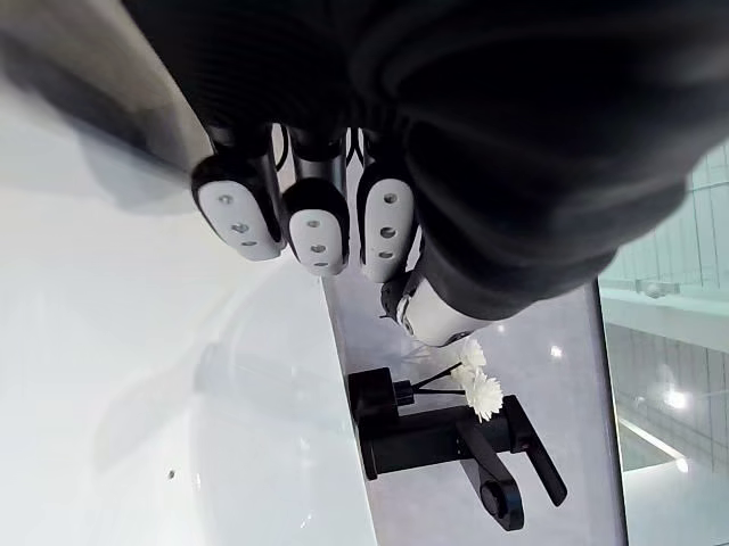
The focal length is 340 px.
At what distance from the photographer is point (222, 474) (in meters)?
0.250

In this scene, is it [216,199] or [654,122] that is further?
[216,199]

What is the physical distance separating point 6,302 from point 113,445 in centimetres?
8.5

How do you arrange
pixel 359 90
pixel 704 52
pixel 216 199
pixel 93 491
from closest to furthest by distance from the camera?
pixel 704 52
pixel 359 90
pixel 216 199
pixel 93 491

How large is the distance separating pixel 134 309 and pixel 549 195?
12.4cm

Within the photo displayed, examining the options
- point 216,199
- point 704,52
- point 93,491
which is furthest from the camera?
point 93,491

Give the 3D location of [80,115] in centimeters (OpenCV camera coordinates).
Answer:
(-7.5, -4.3, 8.7)

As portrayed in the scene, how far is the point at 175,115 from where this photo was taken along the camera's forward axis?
0.126 metres

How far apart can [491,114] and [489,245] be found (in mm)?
19

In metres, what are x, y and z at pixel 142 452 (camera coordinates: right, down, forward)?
(-0.108, 0.079, 0.161)

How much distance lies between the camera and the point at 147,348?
0.130 meters

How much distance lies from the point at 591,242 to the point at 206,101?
0.074 meters

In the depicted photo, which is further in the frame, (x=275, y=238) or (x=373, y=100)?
(x=275, y=238)

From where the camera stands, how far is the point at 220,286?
0.184m

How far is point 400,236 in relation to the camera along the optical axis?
0.108m

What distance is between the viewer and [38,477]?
0.095 m

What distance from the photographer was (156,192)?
104 millimetres

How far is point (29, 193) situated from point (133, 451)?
13.0cm

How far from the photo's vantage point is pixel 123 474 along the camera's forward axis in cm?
14.7

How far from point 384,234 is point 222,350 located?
0.183 m

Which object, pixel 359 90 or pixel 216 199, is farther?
pixel 216 199

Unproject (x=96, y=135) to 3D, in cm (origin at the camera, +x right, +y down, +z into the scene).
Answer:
(-7.1, -3.8, 8.7)

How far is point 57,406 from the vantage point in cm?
9.2
